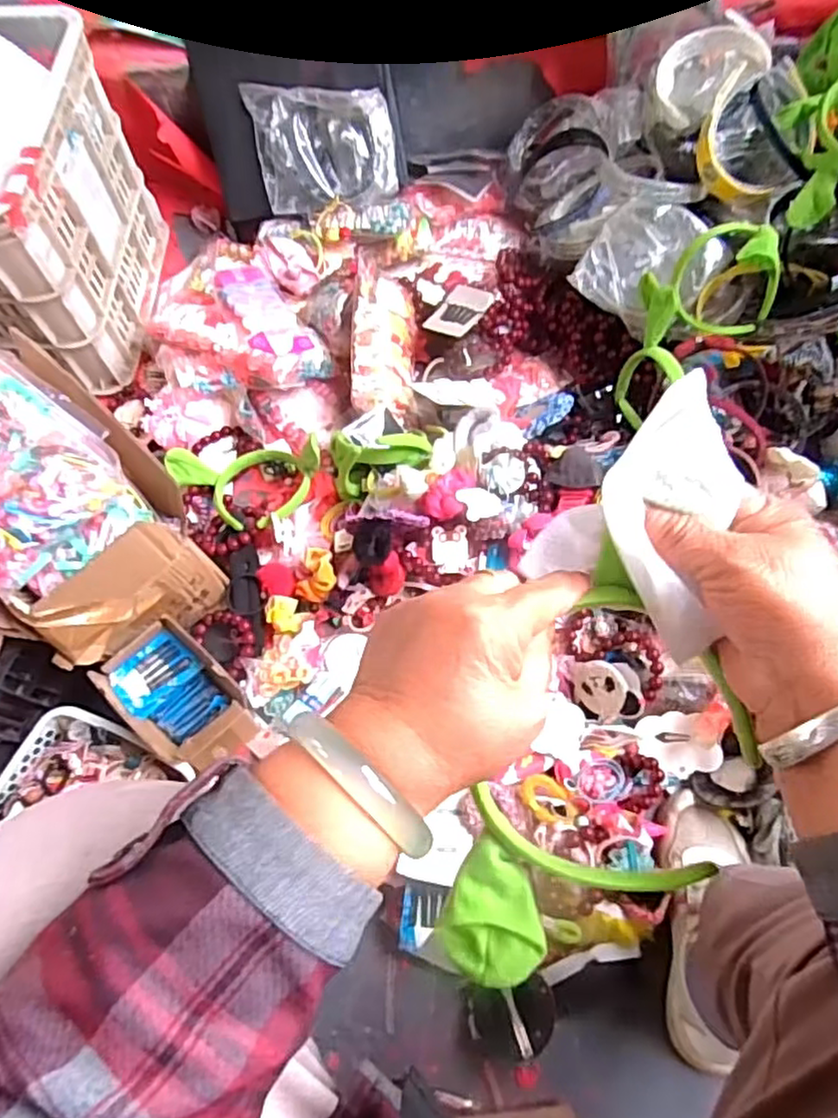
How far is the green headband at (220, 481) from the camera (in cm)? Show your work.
Edges: (165, 467), (320, 455)
True size: about 19.6 cm
Apparent size = sqrt((320 - 165)^2 + (467 - 455)^2) = 155 px
Focal length: about 670 px
Distance from the camera = focal length * true size / apparent size = 670 * 19.6 / 155 = 84.7 cm
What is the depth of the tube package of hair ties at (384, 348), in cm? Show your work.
Edges: (372, 260), (361, 412)
True size: about 20.5 cm
Apparent size = sqrt((372 - 361)^2 + (412 - 260)^2) = 152 px
Distance from the camera = focal length * true size / apparent size = 670 * 20.5 / 152 = 90.4 cm
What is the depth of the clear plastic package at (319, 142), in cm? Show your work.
Edges: (256, 150), (396, 150)
True size: about 19.8 cm
Apparent size = 396 - 256 = 140 px
Distance from the camera = focal length * true size / apparent size = 670 * 19.8 / 140 = 94.8 cm
